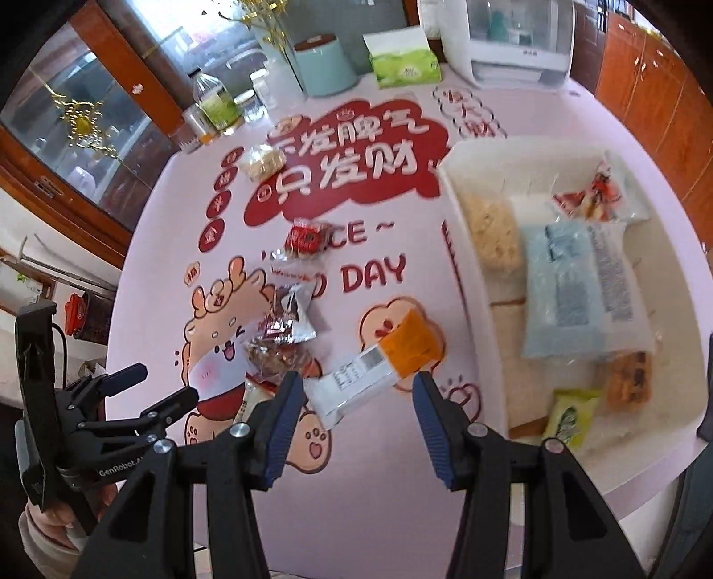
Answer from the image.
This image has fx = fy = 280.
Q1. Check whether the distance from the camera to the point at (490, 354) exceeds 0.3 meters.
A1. nope

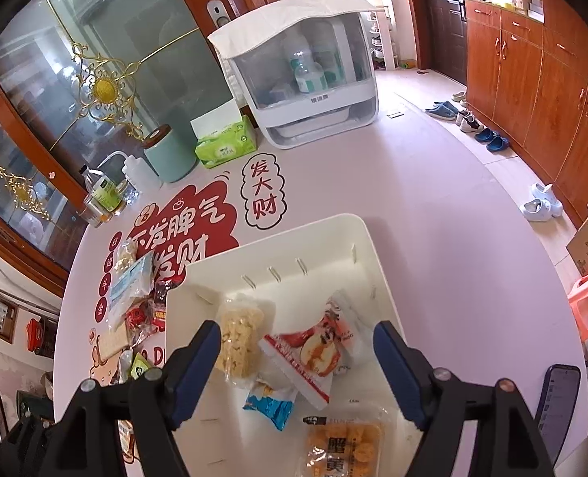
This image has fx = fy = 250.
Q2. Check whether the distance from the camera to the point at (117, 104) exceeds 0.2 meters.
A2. yep

